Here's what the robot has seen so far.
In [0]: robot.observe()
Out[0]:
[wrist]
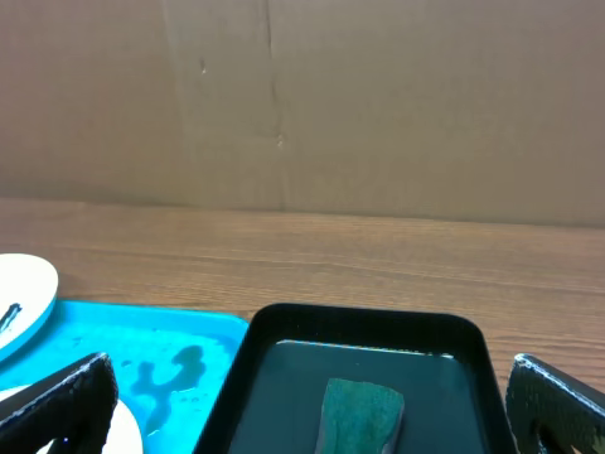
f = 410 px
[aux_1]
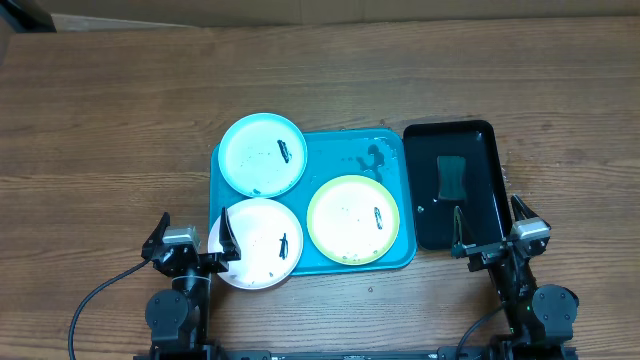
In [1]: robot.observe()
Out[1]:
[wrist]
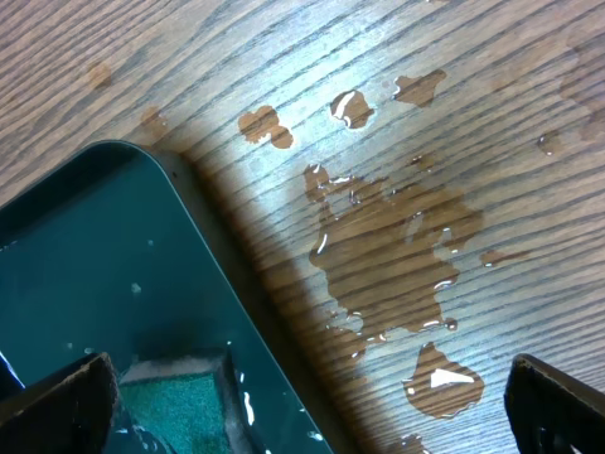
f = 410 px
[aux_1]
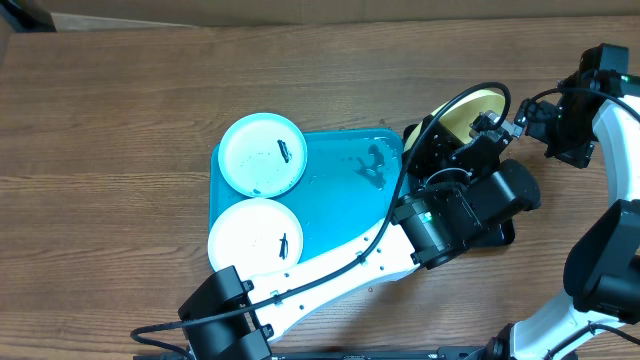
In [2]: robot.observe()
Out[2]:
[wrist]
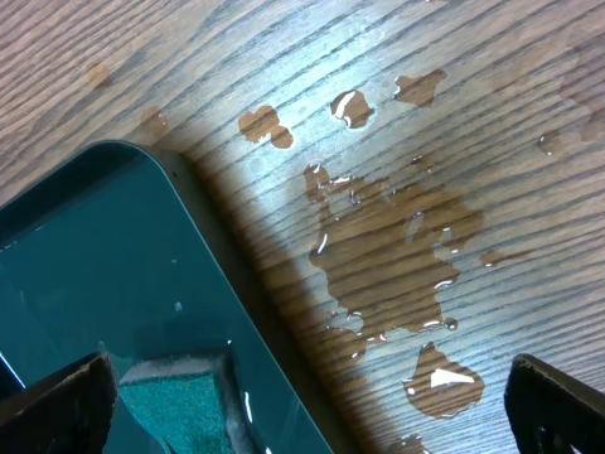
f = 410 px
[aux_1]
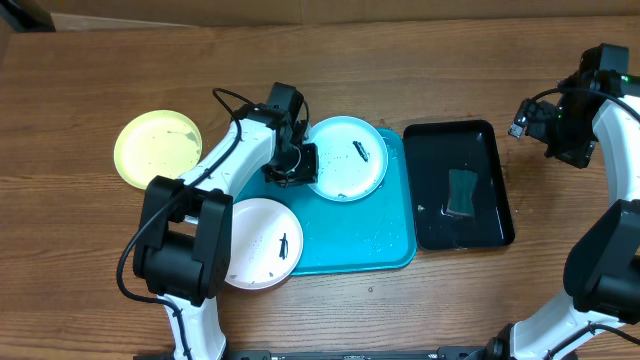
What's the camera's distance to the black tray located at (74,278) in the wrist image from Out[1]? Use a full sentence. From where the picture was taken, the black tray located at (74,278) in the wrist image from Out[1] is about 22.5 cm away.
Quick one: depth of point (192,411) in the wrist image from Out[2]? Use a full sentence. By my estimate, point (192,411) in the wrist image from Out[2] is 20.3 cm from the camera.
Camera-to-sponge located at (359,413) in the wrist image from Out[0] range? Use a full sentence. Relative to the camera, the sponge located at (359,413) in the wrist image from Out[0] sits at a depth of 26.9 cm.
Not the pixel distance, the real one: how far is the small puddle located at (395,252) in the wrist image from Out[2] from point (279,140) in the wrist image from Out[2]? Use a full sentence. The distance separating the small puddle located at (395,252) in the wrist image from Out[2] and point (279,140) in the wrist image from Out[2] is roughly 7.7 cm.
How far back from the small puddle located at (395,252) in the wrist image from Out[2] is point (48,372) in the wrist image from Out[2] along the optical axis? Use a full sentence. The depth of point (48,372) in the wrist image from Out[2] minus the depth of the small puddle located at (395,252) in the wrist image from Out[2] comes out to 4.8 cm.
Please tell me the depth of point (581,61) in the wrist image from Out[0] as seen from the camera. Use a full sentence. From where the picture was taken, point (581,61) in the wrist image from Out[0] is about 47.3 cm away.
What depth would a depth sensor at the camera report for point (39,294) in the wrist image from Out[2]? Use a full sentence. From where the picture was taken, point (39,294) in the wrist image from Out[2] is about 23.2 cm away.
